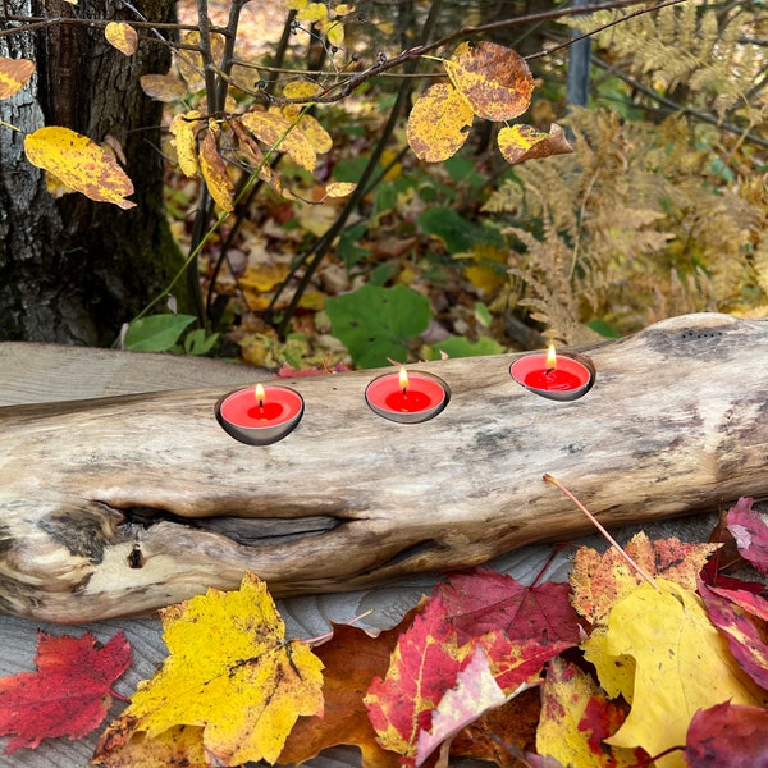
<question>Can you measure the red maple leaf @ x=415, y=681 to the red tea light candle @ x=260, y=414?</question>
<answer>14.3cm</answer>
<question>Looking at this photo, is the red maple leaf @ x=415, y=681 or the red tea light candle @ x=260, y=414 farther from where the picture was taken?</question>
<answer>the red tea light candle</answer>
<question>What is the true length of the red tea light candle @ x=260, y=414, not its size in pixels?</question>
<answer>3.8cm</answer>
